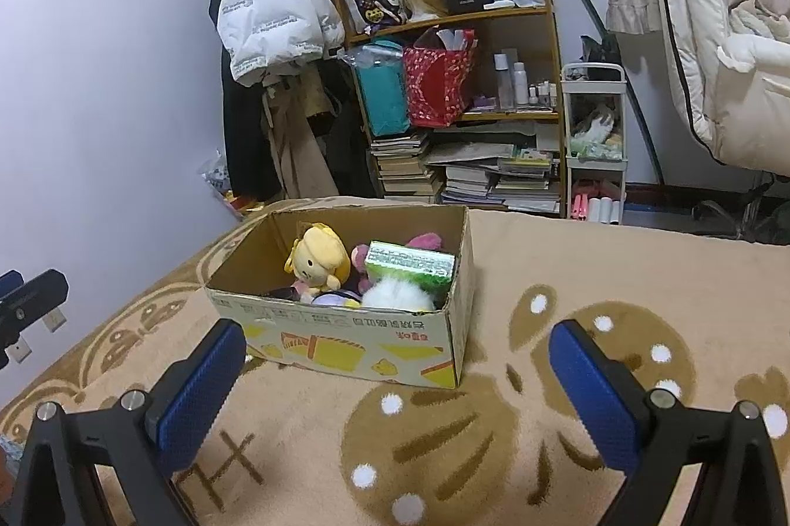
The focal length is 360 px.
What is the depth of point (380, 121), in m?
1.200
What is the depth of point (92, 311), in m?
0.938
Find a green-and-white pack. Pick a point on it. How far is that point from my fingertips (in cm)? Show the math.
Where the fingertips would meet: at (400, 317), depth ~ 12.9 cm
Green-and-white pack: at (411, 266), depth ~ 29.9 cm
Forward = object depth - fingertip depth = 29.9 - 12.9 = 17.0 cm
Right of the fingertips ~ 1.1 cm
Down from the fingertips ~ 0.4 cm
Total distance = sqrt(forward**2 + right**2 + down**2) = sqrt(17.0**2 + 1.1**2 + 0.4**2) = 17.0 cm
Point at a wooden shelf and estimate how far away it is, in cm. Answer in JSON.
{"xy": [451, 19], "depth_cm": 97.2}
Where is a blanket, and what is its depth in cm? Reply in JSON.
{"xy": [604, 274], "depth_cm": 38.0}
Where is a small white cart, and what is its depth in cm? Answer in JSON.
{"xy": [596, 139], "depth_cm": 95.7}
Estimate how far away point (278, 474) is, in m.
0.245
